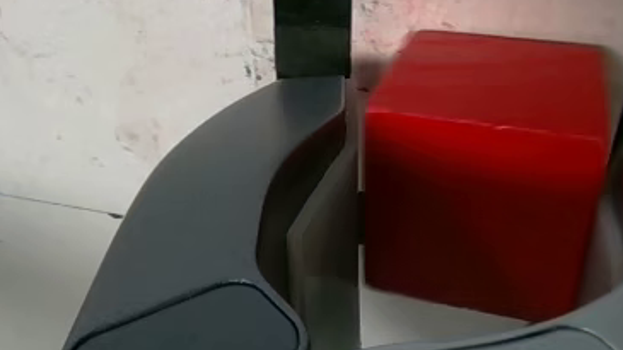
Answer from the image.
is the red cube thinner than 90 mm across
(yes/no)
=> yes
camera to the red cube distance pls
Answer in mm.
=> 107 mm
